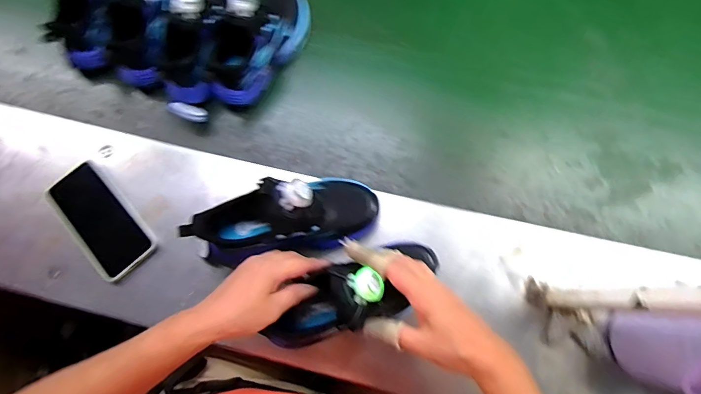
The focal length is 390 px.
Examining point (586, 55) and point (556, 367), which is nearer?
point (556, 367)

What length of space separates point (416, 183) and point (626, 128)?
0.307m

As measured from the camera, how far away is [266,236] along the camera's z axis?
1.416 feet

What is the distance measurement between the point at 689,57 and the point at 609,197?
305 millimetres

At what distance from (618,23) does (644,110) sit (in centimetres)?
20.9

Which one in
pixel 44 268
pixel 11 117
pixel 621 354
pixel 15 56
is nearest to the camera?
pixel 621 354

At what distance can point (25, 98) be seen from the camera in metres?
0.611

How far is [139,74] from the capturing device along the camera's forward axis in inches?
22.93

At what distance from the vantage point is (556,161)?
1.794 feet

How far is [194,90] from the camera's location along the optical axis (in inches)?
21.71

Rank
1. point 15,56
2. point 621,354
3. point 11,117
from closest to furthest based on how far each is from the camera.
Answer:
point 621,354, point 11,117, point 15,56

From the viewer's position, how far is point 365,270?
14.92 inches

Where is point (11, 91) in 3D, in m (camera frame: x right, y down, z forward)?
(-0.534, -0.167, 0.613)

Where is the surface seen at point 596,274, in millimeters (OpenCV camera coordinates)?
(299, 94, 474)

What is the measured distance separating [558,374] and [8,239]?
725 millimetres

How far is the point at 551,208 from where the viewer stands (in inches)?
20.83

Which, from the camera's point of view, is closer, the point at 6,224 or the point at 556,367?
the point at 556,367

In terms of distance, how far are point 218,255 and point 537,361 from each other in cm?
41.1

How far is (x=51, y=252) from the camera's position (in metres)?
0.508

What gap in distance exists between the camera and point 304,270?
1.311ft

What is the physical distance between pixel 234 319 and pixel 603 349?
1.392 feet

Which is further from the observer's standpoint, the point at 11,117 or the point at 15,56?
the point at 15,56

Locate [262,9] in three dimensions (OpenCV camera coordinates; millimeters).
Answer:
(-119, -255, 527)
